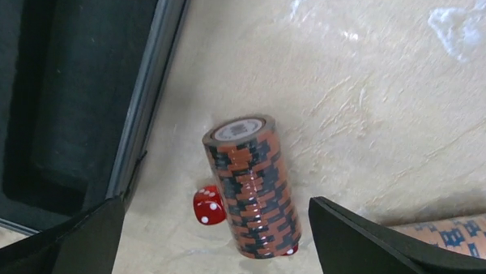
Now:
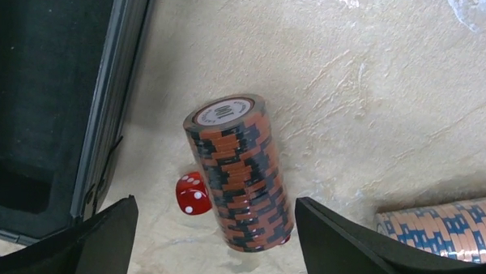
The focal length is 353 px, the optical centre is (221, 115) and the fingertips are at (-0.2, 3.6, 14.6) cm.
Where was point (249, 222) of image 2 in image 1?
[259, 229]
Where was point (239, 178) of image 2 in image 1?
[251, 189]
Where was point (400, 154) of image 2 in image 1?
[400, 172]
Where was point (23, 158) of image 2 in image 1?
[60, 168]
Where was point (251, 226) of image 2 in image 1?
[262, 233]
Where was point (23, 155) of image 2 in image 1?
[60, 165]
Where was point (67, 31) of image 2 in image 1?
[106, 57]
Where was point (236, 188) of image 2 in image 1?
[248, 197]
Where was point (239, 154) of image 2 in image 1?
[251, 166]
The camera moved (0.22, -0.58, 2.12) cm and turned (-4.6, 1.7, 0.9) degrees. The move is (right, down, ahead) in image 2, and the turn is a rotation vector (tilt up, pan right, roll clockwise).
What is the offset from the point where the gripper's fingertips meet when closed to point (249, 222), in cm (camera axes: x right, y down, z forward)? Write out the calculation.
Same point in image 1: (259, 229)
Lens distortion: small
Without the rotation = (259, 229) rotated by (4.6, -1.7, -0.9) degrees = (249, 198)
Parallax in y = 198 - 222 = -24 px
Pixels from centre = 198 - 115 = 83 px
Depth = (focal length * move down - pixels from centre * move ahead) / parallax = (353 * (-0.58) - 83 * 2.12) / (-24) = (-204.74 - 175.96) / (-24) = -380.7 / (-24) = 15.9 cm
Right of the camera = (x - centre x) * depth / focal length = (249 - 221) * 15.9 / 353 = 1.3 cm
Down from the camera = (y - centre y) * depth / focal length = (222 - 115) * 15.9 / 353 = 4.8 cm
From the fingertips = (right, down, depth) - fingertips = (1.3, 4.8, 15.9) - (-0.2, 3.6, 14.6) = (1.5, 1.2, 1.3) cm
If I closed now, would that point be between the fingertips? maybe
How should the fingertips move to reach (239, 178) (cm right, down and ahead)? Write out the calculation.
Same point in image 1: (251, 189)
Lens distortion: small
Without the rotation = (251, 189) rotated by (4.6, -1.7, -0.9) degrees = (241, 159)
Parallax in y = 159 - 178 = -19 px
Pixels from centre = 159 - 115 = 44 px
Depth = (focal length * move down - pixels from centre * move ahead) / parallax = (353 * (-0.58) - 44 * 2.12) / (-19) = (-204.74 - 93.28) / (-19) = -298.02 / (-19) = 15.7 cm
Right of the camera = (x - centre x) * depth / focal length = (239 - 221) * 15.7 / 353 = 0.8 cm
Down from the camera = (y - centre y) * depth / focal length = (178 - 115) * 15.7 / 353 = 2.8 cm
From the fingertips = (right, down, depth) - fingertips = (0.8, 2.8, 15.7) - (-0.2, 3.6, 14.6) = (1.0, -0.8, 1.1) cm
If I closed now, would that point be between the fingertips? maybe
